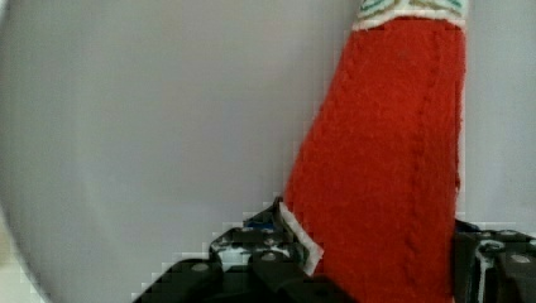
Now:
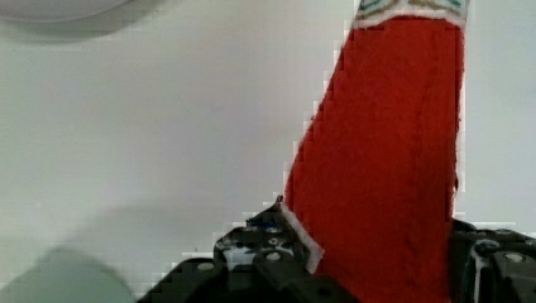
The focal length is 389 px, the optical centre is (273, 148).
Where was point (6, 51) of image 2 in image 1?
out of view
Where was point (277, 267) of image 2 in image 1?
on the gripper
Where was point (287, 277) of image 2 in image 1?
on the gripper
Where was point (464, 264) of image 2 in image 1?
on the gripper
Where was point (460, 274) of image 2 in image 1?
on the gripper
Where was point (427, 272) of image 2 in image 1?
moved
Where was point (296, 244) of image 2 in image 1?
on the gripper
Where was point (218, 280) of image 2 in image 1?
on the gripper
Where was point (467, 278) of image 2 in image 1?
on the gripper
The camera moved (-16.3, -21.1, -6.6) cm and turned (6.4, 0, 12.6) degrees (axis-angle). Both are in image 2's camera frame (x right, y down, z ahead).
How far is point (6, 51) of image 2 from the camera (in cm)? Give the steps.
Same point in image 1: out of view, so can't triangulate
Estimated depth ≈ 28.5 cm
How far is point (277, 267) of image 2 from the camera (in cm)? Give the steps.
Same point in image 1: it moves with the camera, so can't triangulate
Estimated depth ≈ 10.4 cm
